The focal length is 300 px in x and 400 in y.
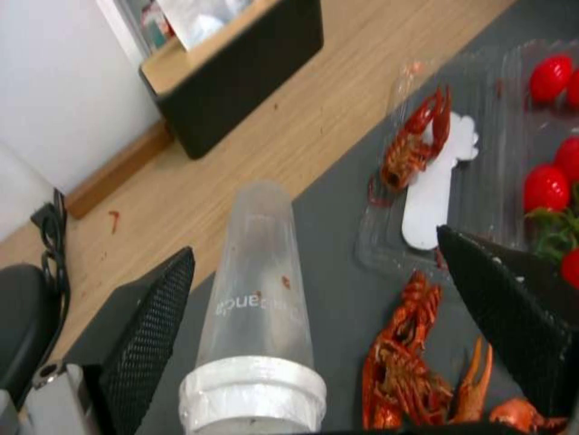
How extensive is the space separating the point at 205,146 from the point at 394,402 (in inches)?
12.06

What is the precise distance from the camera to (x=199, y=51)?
348mm

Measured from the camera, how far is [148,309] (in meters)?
0.09

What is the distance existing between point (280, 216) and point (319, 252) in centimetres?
5.9

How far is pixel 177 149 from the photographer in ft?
1.35

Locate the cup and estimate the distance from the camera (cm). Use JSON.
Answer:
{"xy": [260, 302], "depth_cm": 18.7}

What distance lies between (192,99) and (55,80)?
140 millimetres

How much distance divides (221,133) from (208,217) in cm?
9.5

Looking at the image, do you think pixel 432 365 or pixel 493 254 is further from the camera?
pixel 432 365

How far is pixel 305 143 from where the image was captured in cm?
34.6

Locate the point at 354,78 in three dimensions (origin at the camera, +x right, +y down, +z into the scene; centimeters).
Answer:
(8.4, -13.3, 37.0)

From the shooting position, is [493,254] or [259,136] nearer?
[493,254]

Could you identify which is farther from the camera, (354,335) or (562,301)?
(354,335)

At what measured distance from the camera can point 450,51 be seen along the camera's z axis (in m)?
0.34

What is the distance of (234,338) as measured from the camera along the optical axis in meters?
0.18

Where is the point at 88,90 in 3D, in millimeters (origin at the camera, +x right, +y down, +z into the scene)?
(-229, -110, 332)

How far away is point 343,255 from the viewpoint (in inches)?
10.57

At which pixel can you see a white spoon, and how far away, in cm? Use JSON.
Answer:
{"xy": [431, 194], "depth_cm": 26.2}

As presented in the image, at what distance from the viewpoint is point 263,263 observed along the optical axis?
0.674 ft
